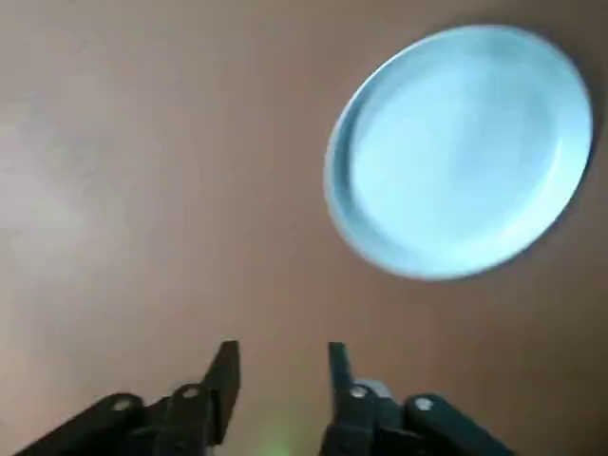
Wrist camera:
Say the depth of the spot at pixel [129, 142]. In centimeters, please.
It's 28.1 centimeters away.
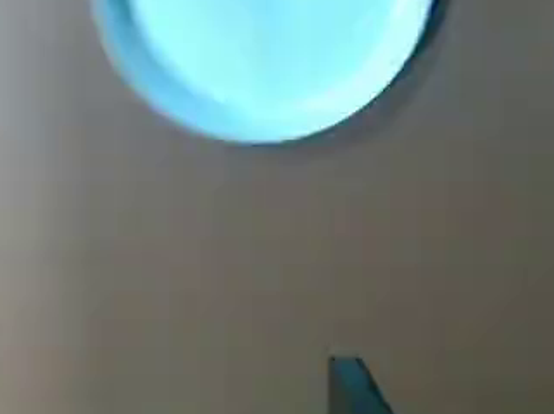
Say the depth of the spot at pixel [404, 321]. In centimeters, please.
It's 50.9 centimeters away.
